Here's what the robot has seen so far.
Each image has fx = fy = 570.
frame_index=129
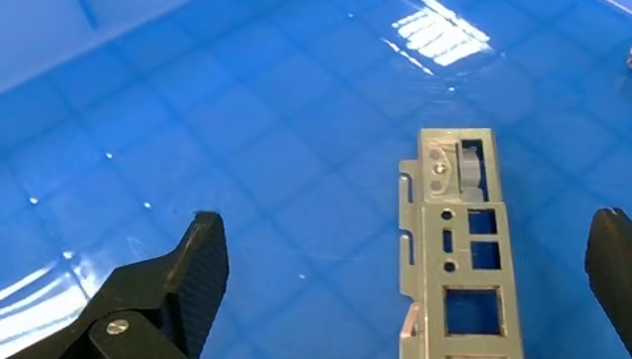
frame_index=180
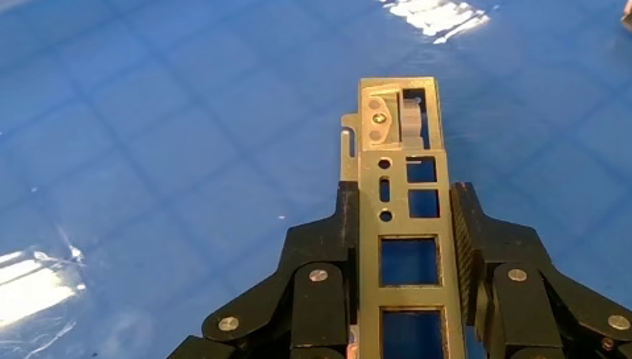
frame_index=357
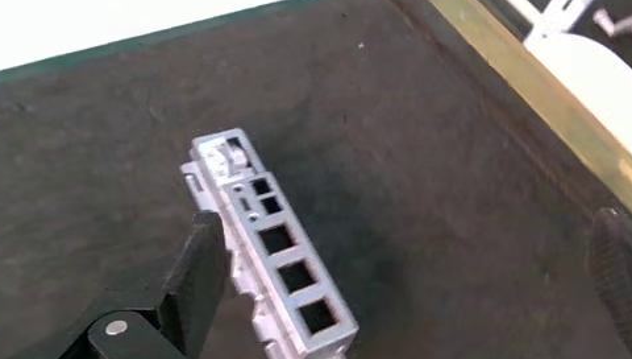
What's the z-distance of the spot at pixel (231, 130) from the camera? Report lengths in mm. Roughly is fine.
About 297 mm.

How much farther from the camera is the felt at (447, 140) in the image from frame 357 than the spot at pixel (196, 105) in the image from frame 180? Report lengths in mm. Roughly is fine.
136 mm.

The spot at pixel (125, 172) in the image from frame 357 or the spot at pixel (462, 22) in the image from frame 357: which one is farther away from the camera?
The spot at pixel (462, 22) in the image from frame 357.

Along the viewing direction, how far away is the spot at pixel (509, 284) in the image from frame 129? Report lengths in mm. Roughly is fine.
About 160 mm.

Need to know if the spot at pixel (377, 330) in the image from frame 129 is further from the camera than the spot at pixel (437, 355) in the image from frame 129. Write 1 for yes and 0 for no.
1

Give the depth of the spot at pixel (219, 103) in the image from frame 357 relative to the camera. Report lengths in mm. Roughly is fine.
About 331 mm.

